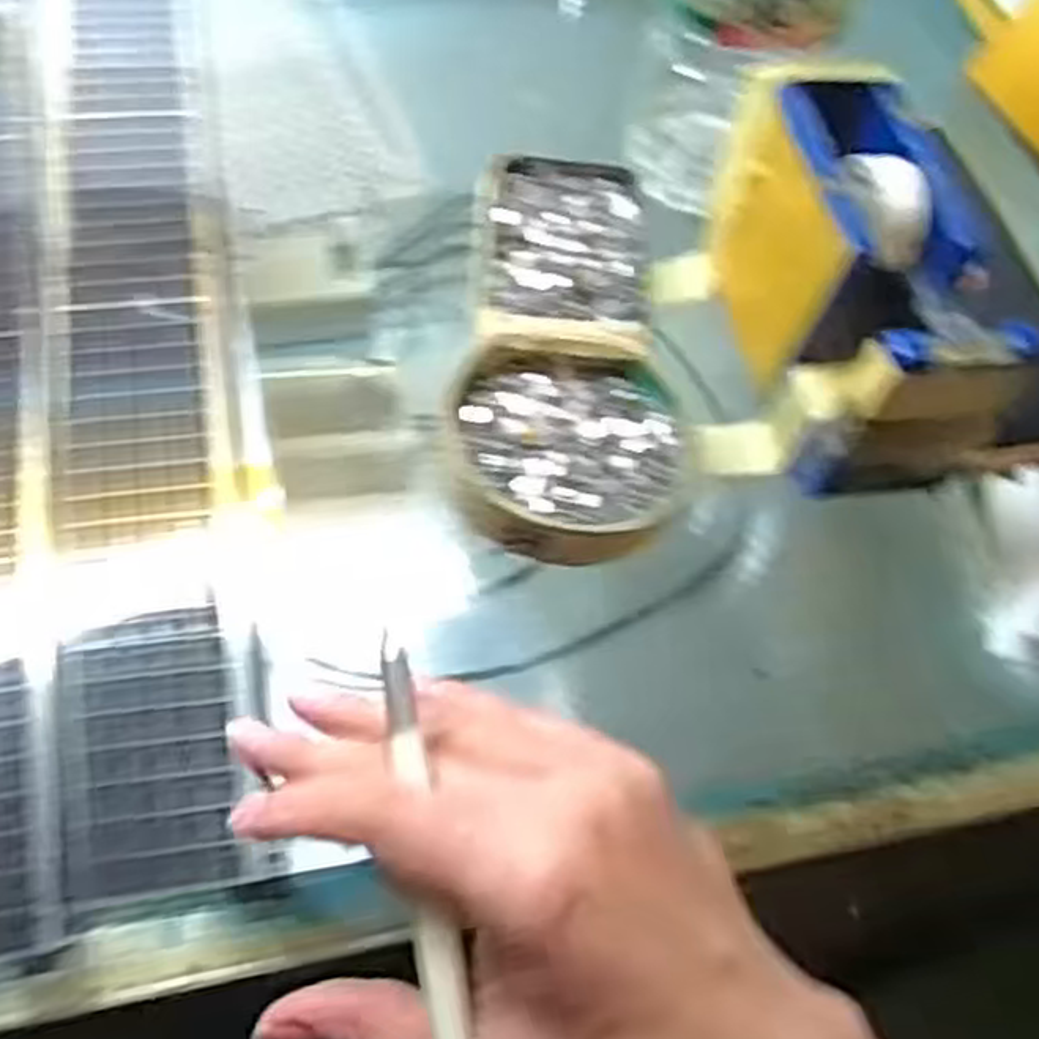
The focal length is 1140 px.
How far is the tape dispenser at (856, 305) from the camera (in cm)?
37.0
